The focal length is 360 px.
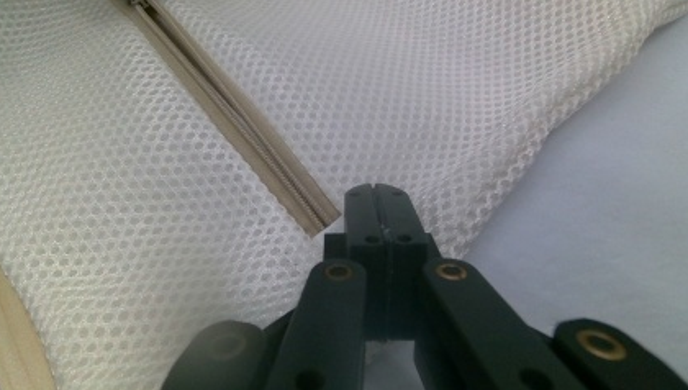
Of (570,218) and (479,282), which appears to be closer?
(479,282)

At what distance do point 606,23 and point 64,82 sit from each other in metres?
0.234

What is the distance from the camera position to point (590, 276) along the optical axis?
10.7 cm

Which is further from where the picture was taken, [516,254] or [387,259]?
[516,254]

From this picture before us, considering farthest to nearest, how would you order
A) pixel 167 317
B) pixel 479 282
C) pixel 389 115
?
pixel 389 115 → pixel 167 317 → pixel 479 282

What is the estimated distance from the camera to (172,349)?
3.42 inches

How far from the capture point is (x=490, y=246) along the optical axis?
104 mm

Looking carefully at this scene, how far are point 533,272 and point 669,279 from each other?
39 millimetres

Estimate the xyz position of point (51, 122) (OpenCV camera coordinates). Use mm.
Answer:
(-115, -29, 139)

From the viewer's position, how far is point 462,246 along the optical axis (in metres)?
0.095

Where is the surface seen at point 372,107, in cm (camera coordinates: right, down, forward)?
(1.1, -3.3, 13.5)

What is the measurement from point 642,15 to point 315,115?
0.145 metres

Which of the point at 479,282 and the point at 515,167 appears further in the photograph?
the point at 515,167

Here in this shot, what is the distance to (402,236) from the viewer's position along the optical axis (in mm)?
76

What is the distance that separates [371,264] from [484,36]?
136 millimetres

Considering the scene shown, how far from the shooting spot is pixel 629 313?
10.1cm

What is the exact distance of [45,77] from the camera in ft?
0.525

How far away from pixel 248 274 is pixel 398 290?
0.042 metres

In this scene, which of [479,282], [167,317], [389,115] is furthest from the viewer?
[389,115]

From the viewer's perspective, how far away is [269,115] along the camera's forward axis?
133 millimetres

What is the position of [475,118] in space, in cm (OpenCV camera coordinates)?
(4.7, -2.7, 12.8)

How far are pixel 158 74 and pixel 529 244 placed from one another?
0.155m

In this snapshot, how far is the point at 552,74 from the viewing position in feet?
0.449
